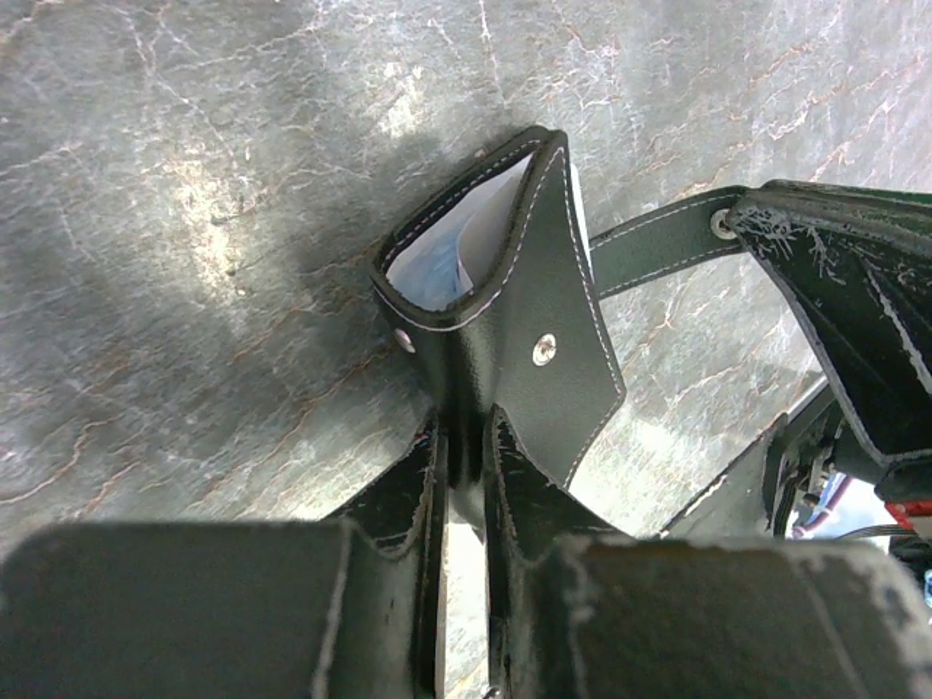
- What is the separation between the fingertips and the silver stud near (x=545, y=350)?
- Around 0.028 metres.
